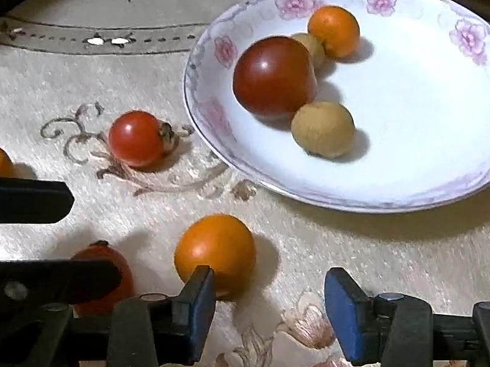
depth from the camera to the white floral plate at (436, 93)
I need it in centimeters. 23.9 centimeters
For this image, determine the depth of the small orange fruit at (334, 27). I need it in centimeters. 24.7 centimeters
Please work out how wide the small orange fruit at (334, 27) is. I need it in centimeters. 3.2 centimeters
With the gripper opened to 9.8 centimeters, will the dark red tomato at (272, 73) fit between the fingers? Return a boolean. true
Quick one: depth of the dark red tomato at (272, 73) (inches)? 8.2 inches
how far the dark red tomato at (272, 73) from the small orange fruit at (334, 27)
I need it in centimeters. 6.3 centimeters
